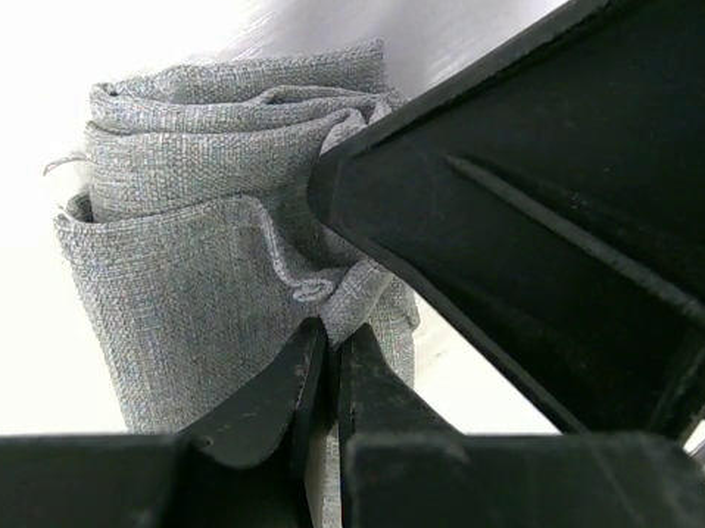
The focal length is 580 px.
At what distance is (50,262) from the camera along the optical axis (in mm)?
134

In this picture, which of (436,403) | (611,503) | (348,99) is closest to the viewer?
(611,503)

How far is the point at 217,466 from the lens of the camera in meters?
0.04

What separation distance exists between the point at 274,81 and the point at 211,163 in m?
0.03

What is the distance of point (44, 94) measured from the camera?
12.2cm

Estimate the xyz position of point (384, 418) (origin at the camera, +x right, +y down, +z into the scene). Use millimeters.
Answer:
(5, 22, 82)

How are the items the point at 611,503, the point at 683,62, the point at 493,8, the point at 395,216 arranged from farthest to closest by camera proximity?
the point at 493,8 > the point at 395,216 > the point at 683,62 > the point at 611,503

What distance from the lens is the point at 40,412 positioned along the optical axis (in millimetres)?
144

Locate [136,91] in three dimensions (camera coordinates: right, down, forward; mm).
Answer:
(-48, -38, 127)

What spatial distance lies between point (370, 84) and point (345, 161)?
0.04 metres

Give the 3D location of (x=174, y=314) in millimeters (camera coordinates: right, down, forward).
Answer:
(-40, 11, 131)

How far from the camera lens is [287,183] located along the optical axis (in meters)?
0.13

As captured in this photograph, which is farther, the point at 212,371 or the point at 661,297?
the point at 212,371

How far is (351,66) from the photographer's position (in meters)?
0.14

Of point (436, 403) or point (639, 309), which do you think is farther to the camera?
point (436, 403)

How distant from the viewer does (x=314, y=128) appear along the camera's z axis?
0.421 ft

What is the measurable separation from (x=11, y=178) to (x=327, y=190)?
0.225 ft

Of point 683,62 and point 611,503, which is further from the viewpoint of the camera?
point 683,62

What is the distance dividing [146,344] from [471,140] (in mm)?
85

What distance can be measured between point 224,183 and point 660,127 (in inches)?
3.27

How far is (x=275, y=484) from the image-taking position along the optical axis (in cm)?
6.5

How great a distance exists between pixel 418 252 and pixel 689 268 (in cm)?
4.6

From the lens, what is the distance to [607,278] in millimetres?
85
